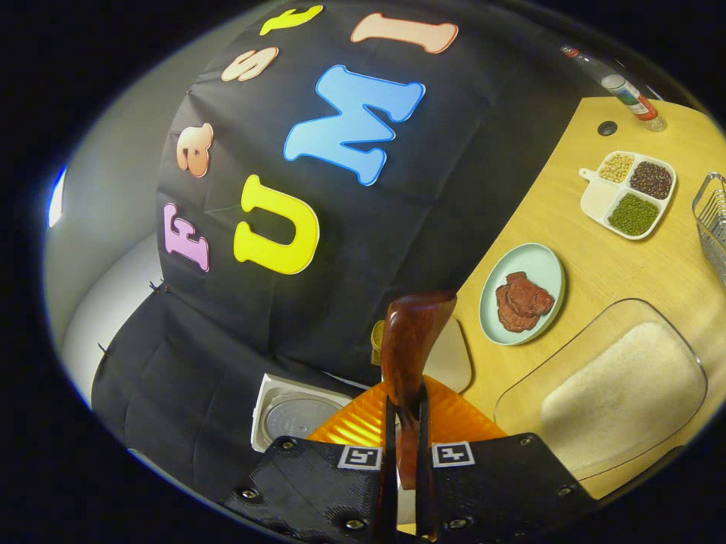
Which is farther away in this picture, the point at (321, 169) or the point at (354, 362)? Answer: The point at (354, 362).
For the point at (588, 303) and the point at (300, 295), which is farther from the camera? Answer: The point at (300, 295).
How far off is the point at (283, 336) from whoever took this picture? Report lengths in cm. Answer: 105.8 cm.
